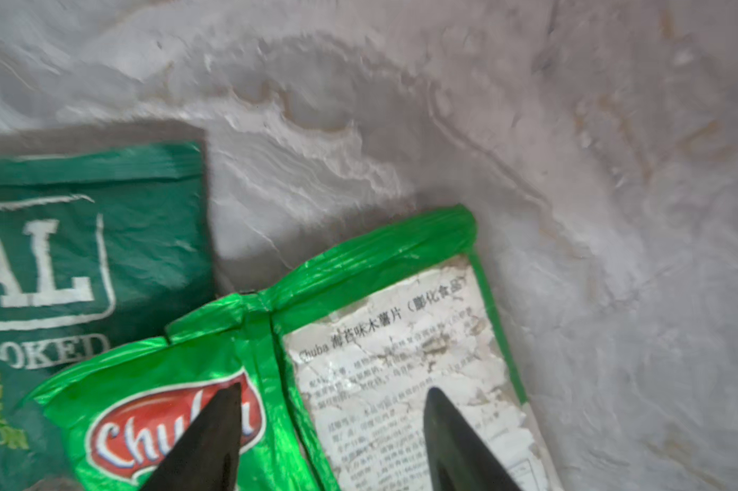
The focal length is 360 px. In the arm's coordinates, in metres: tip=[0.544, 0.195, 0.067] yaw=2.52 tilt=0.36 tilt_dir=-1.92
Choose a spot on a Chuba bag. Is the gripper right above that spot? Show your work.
Chuba bag: at (372, 347)
Going straight down, the gripper lands at: (343, 351)
Offset right in the picture ≈ 0.010 m
Offset up in the picture ≈ 0.001 m
Picture right, in the arm's axes = (cos(yaw), sin(yaw)) = (cos(2.52), sin(2.52)) = (-0.813, 0.582)
Picture up, in the arm's axes = (-sin(yaw), cos(yaw)) = (-0.582, -0.813)
Move = offset right × picture right + offset up × picture up = 0.010 × (-0.813, 0.582) + 0.001 × (-0.582, -0.813) = (-0.009, 0.005) m
Goal = tip + move = (0.544, 0.195) + (-0.009, 0.005) = (0.535, 0.200) m
Length of the move = √((-0.009)² + 0.005²) = 0.010 m
Lined up (within 0.02 m)? 0.010 < 0.02, so yes
